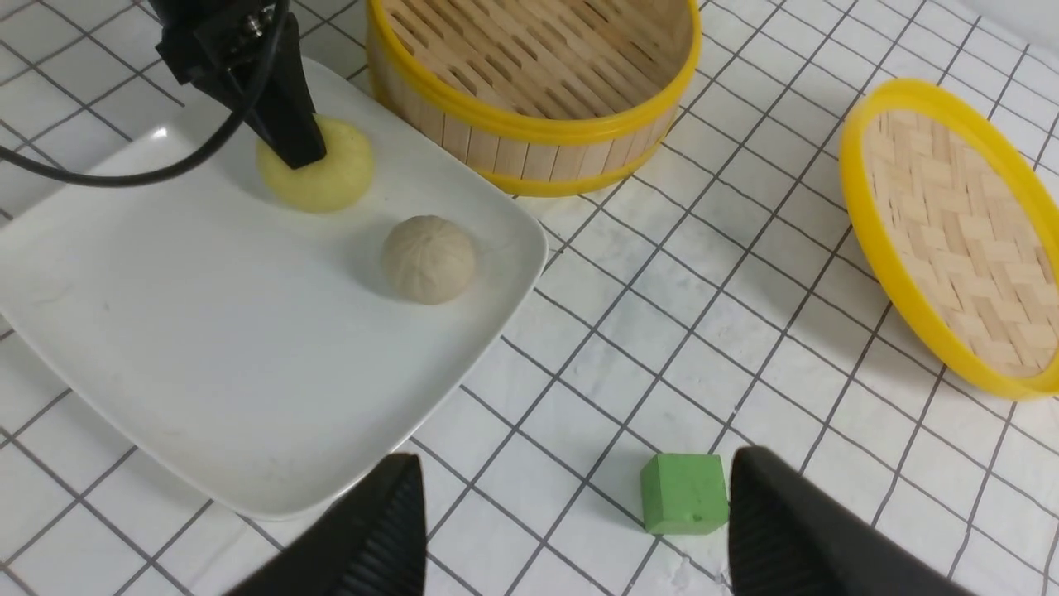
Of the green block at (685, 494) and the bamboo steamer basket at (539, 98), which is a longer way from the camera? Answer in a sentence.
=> That's the bamboo steamer basket.
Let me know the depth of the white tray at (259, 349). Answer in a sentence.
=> It's roughly 409mm from the lens.
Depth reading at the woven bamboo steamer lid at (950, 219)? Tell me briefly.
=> Depth: 521mm.
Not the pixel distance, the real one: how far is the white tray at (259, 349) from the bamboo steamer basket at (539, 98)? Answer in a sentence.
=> It's about 242mm.
